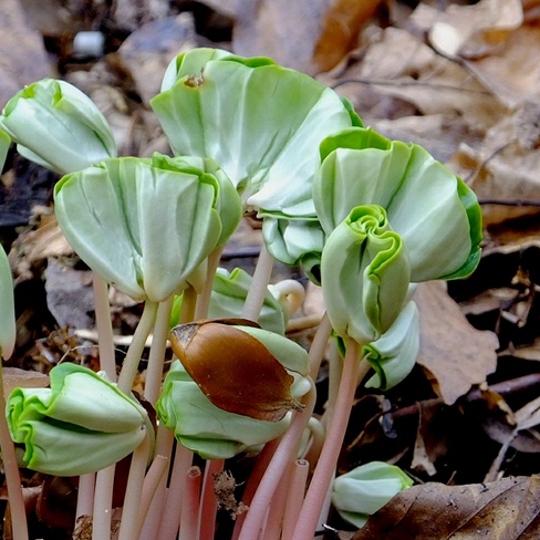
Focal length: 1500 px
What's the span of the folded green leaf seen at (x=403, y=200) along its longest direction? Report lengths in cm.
2.1
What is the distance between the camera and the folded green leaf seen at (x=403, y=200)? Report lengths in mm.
164
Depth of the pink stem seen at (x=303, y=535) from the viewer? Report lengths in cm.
17.2
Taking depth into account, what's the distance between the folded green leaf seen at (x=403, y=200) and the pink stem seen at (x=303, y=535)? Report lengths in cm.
3.9
